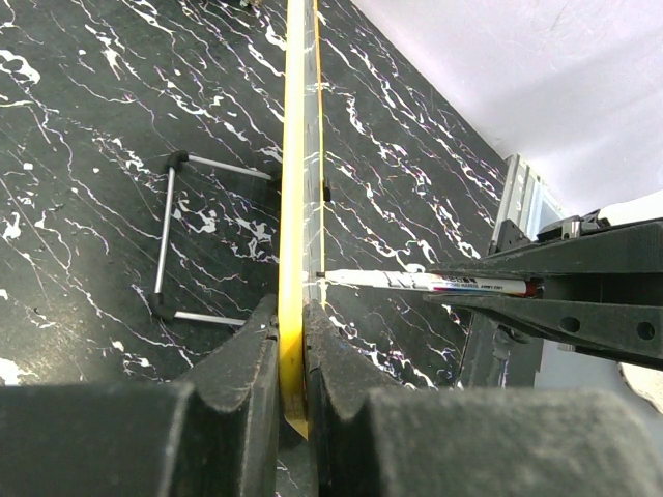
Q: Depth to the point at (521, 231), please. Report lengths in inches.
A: roughly 29.1 inches
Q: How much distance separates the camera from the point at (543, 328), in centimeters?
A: roughly 25.4 centimeters
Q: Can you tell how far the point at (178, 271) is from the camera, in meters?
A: roughly 0.360 meters
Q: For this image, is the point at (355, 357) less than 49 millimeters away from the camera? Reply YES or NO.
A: NO
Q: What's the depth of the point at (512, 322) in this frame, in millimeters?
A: roughly 277 millimeters
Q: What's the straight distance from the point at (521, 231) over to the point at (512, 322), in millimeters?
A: roughly 507 millimeters
